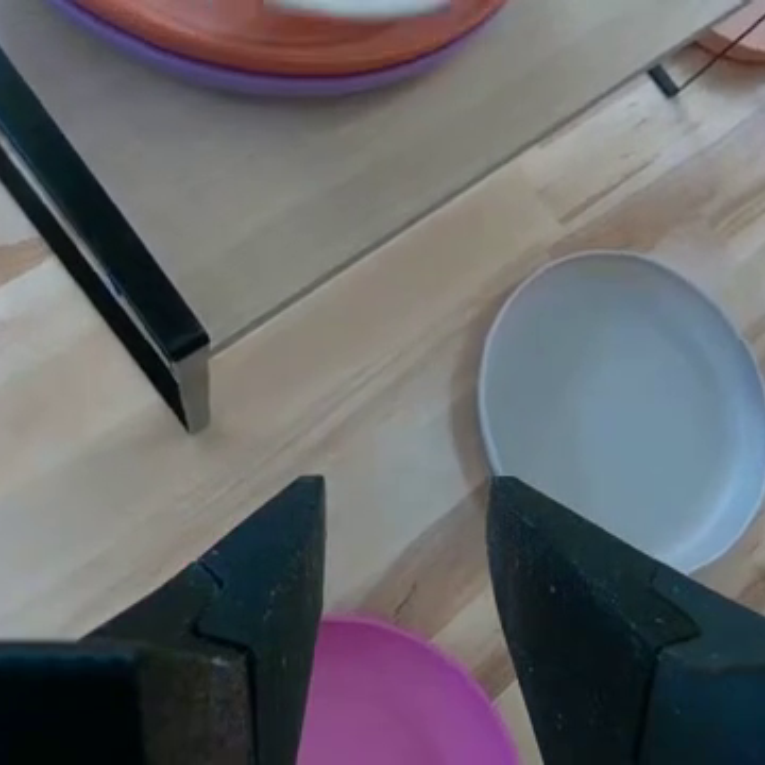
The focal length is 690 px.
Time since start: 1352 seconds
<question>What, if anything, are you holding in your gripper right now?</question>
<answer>My jaws are open and don't appear to be holding anything.</answer>
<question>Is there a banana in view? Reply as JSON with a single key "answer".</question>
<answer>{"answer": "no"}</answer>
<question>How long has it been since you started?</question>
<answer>1352 seconds</answer>
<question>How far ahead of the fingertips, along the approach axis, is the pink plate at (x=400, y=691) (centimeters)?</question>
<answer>16.2 cm</answer>
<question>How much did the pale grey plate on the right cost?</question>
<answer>Can't tell from the photo.</answer>
